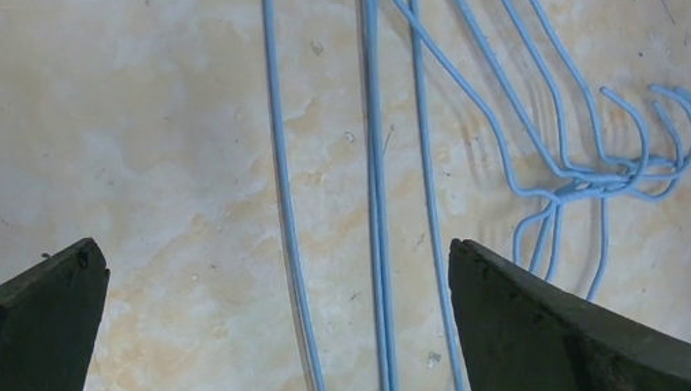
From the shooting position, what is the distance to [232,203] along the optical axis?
270mm

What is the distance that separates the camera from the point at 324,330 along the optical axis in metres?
0.296

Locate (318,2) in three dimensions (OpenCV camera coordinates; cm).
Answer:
(-1.4, -9.4, 28.6)

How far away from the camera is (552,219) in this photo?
1.185 feet

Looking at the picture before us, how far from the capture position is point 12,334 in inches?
3.62

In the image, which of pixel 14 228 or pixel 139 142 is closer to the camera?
pixel 14 228

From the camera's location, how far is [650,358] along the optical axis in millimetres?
82

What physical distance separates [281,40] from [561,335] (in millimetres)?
215

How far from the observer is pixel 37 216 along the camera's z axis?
231mm

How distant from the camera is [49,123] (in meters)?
0.231

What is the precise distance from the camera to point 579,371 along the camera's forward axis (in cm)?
9.1

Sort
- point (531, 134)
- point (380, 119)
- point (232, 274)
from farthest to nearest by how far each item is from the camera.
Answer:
point (531, 134)
point (380, 119)
point (232, 274)

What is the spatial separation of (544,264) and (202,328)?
0.673ft

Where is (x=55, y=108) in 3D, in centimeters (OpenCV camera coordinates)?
(-12.1, -3.6, 23.2)

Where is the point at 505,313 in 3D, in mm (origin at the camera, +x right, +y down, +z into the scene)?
(30, 23, 118)

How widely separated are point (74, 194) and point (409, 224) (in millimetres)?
167

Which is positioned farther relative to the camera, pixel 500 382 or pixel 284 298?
pixel 284 298

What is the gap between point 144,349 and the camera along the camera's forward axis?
255 millimetres

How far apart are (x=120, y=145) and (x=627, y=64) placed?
0.311 m

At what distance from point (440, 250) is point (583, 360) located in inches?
9.34

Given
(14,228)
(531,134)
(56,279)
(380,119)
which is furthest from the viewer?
(531,134)

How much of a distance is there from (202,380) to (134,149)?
11.0 centimetres

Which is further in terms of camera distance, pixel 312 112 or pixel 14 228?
pixel 312 112
